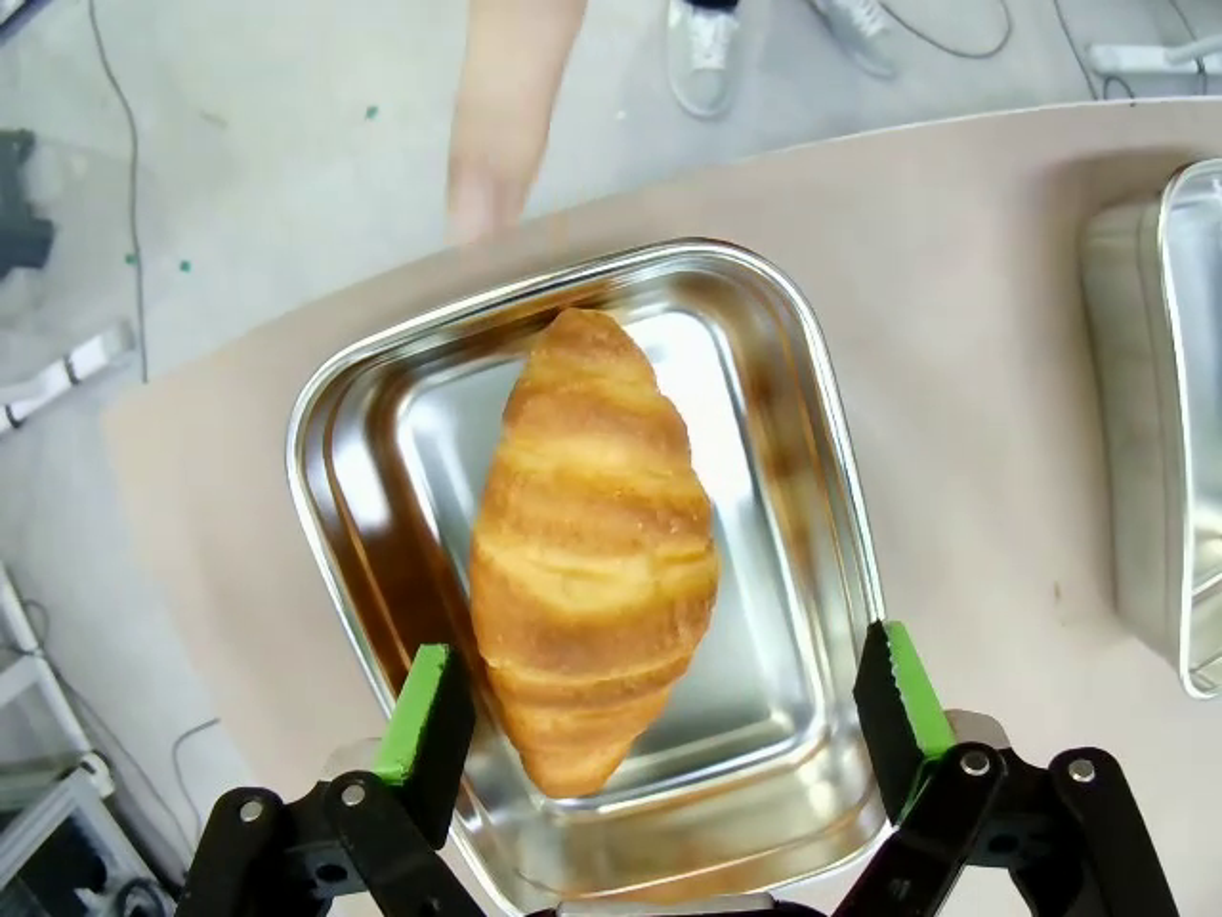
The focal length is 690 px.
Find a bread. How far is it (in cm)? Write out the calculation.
Position in the image: (592, 574)
Edge pixels: (474, 527), (717, 591)
Span in the image = √((717 - 474)² + (591 - 527)²) = 251 px
Actual span ≈ 6.5 cm
Depth = focal length · actual span / span in the image = 690 · 6.5 / 251 = 17.9 cm
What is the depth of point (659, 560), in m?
0.167
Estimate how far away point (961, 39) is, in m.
0.894
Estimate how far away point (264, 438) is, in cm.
20.4
